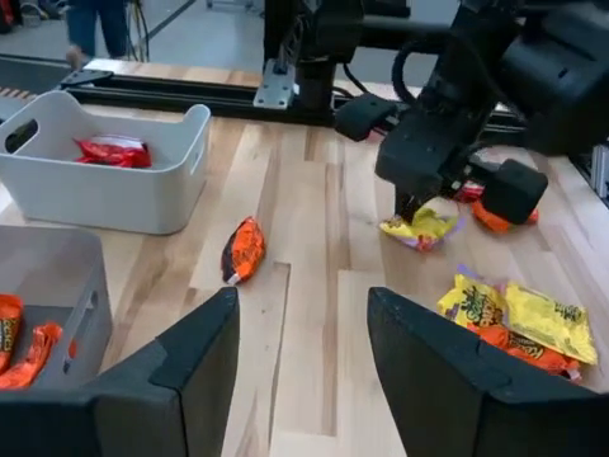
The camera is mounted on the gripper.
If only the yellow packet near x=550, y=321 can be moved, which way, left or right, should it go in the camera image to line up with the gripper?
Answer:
left
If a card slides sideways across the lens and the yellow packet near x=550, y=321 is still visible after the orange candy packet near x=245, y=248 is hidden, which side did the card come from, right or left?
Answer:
left
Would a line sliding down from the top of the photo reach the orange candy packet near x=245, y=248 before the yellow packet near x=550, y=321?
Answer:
yes
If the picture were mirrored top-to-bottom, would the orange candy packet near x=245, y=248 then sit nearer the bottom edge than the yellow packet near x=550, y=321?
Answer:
yes
